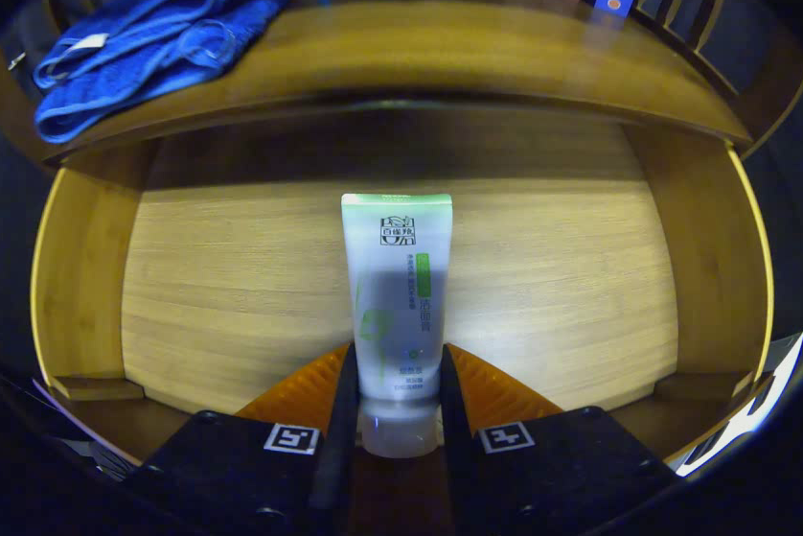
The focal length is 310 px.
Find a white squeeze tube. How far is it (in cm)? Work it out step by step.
Location: (397, 296)
Edges: (353, 326), (445, 326)
Apparent size = 445 - 353 = 92 px
Physical size ~ 3.4 cm
Depth = focal length * physical size / apparent size = 310 * 3.4 / 92 = 11.5 cm
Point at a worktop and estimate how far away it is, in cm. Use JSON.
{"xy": [451, 57], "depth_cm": 11.7}
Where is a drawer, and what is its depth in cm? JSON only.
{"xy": [212, 287], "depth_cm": 20.1}
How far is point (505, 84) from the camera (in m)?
0.108
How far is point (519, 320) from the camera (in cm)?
18.9
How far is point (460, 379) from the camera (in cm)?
10.2
